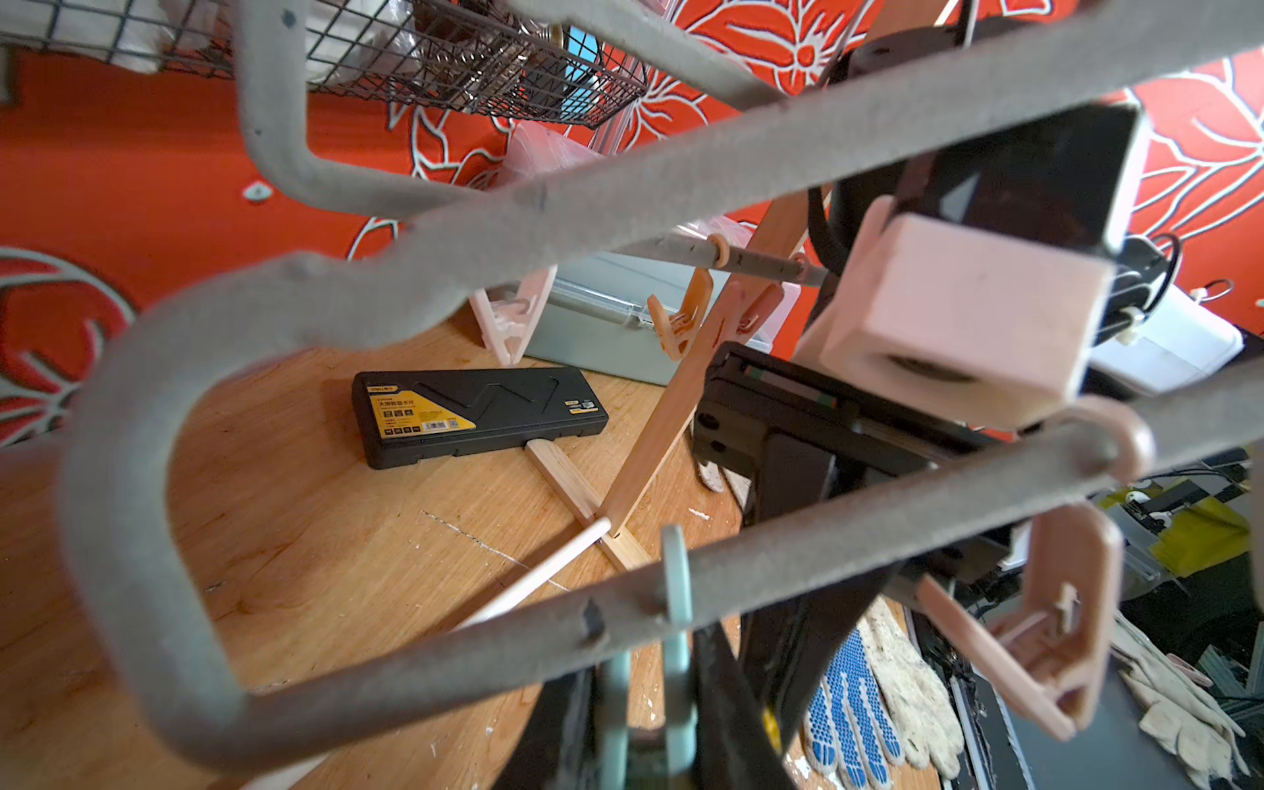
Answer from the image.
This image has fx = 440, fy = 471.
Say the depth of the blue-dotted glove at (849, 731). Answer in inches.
15.8 in

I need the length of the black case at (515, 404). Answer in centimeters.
24.5 cm

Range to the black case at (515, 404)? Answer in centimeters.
46.7 cm

